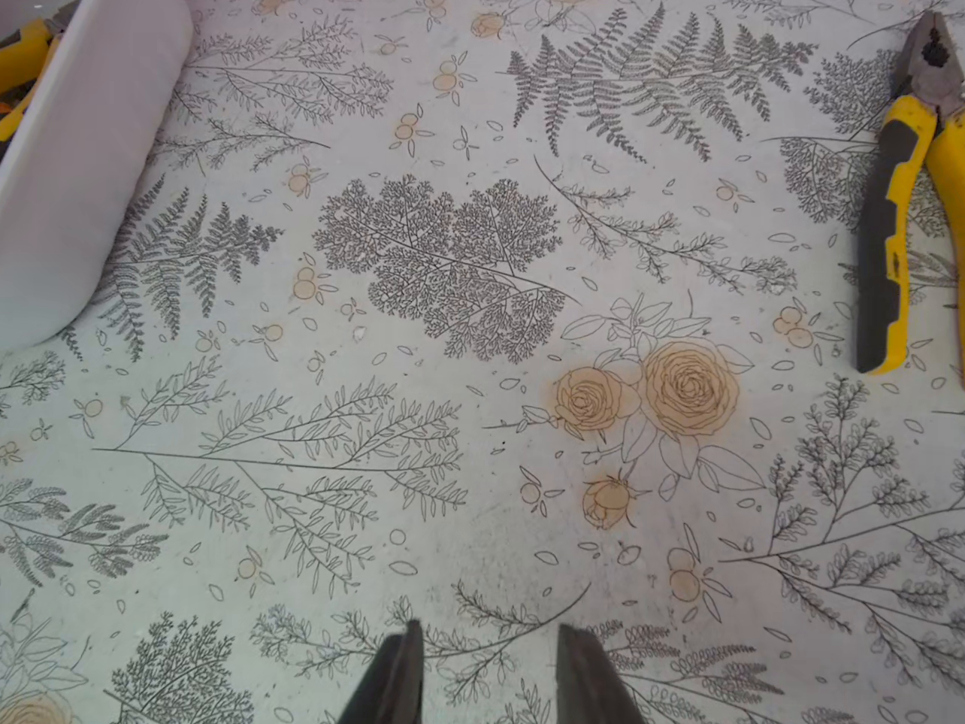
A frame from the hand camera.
Describe the move, relative to the hand, that would put the fingertips at the white storage box at pixel (10, 282).
19.7 cm to the left, then 2.8 cm up, then 13.9 cm forward
how far is the pliers at pixel (932, 122) in front of gripper along the direction its pointing
18.2 cm
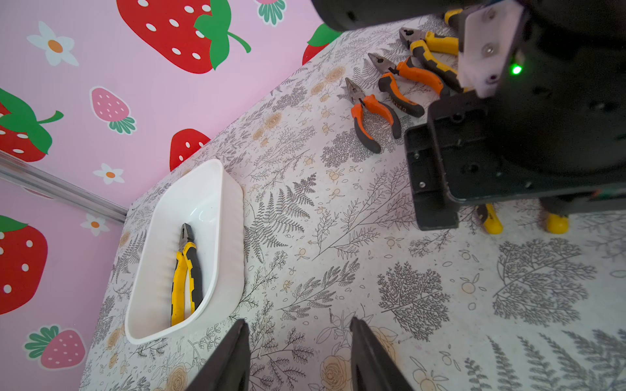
how far is the white storage box at pixel (203, 200) in front of gripper along the direction its pointing
31.0 cm
